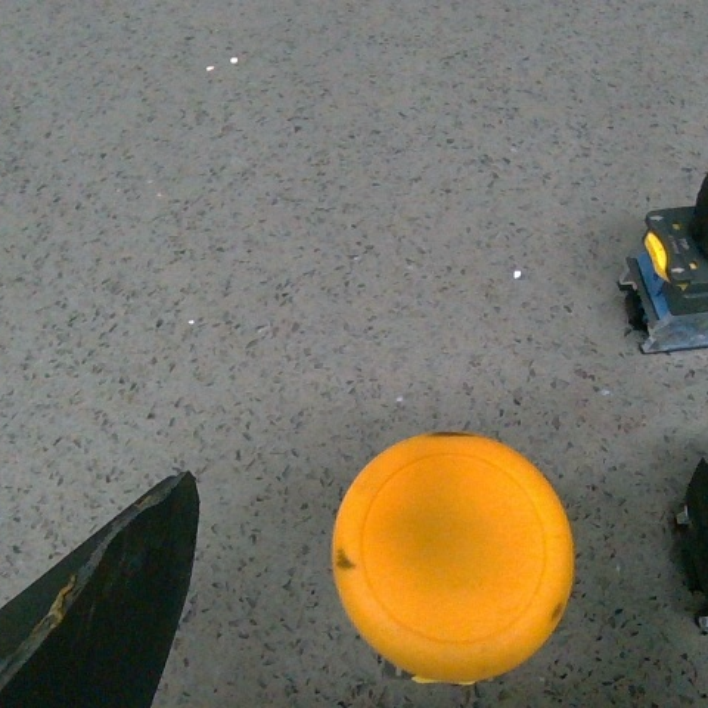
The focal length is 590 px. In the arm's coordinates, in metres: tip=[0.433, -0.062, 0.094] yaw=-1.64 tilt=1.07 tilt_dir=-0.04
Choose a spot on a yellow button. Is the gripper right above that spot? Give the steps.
Yellow button: pixel (452, 556)
Where the gripper would land: (437, 469)
Error right in the image ~ 0.001 m
Error up in the image ~ -0.016 m
Image right, in the arm's axes = (cos(yaw), sin(yaw)) = (cos(-1.64), sin(-1.64)) = (-0.069, -0.998)
Image up, in the arm's axes = (-sin(yaw), cos(yaw)) = (0.998, -0.069)
Move = error right * image right + error up * image up = 0.001 * (-0.069, -0.998) + (-0.016) * (0.998, -0.069) = (-0.016, 0.000) m
New position = tip + move = (0.433, -0.062) + (-0.016, 0.000) = (0.417, -0.062) m
Length of the move = sqrt((-0.016)**2 + 0.000**2) = 0.016 m
Lined up (within 0.02 m)? 0.016 < 0.02, so yes
